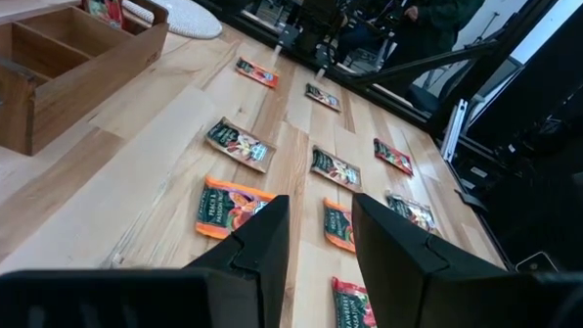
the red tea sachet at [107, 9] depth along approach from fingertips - 11 inches.
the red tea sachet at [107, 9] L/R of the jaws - Left.
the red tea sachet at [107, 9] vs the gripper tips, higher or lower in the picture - Higher.
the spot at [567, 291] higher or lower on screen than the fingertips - Lower.
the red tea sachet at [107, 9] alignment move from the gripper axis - Left by 9 inches / up by 4 inches.
